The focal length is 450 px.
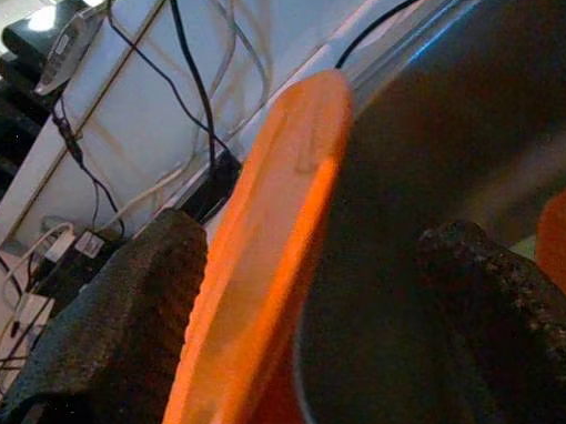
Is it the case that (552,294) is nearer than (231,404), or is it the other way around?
(552,294)

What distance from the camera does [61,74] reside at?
1.711 ft

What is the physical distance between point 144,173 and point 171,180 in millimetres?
43

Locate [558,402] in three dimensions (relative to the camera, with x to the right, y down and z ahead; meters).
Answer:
(0.038, 0.026, 0.062)

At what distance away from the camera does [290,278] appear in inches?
4.27

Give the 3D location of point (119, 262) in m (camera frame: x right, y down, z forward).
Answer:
(-0.029, 0.009, 0.078)

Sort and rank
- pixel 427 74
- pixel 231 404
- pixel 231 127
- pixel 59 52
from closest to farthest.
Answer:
1. pixel 231 404
2. pixel 427 74
3. pixel 59 52
4. pixel 231 127

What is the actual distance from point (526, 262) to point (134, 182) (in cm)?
65.5

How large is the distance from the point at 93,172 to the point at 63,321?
2.197 ft

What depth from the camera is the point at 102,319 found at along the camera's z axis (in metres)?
0.065

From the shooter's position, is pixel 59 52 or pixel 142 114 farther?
pixel 142 114

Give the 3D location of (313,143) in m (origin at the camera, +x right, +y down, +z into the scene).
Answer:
(0.010, -0.023, 0.150)

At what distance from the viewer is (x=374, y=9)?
1.500 feet

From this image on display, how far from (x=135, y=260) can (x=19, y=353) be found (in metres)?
0.762

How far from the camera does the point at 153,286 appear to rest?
0.240 feet

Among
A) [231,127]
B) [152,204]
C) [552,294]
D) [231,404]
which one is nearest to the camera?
[552,294]

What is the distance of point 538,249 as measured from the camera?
29.1 centimetres

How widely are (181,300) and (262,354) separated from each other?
2.7cm

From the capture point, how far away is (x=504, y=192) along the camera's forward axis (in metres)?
0.426

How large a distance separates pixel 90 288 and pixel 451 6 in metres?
0.401

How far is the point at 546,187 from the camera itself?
40.6 centimetres

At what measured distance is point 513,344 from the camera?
70 mm

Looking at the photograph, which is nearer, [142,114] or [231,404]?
[231,404]
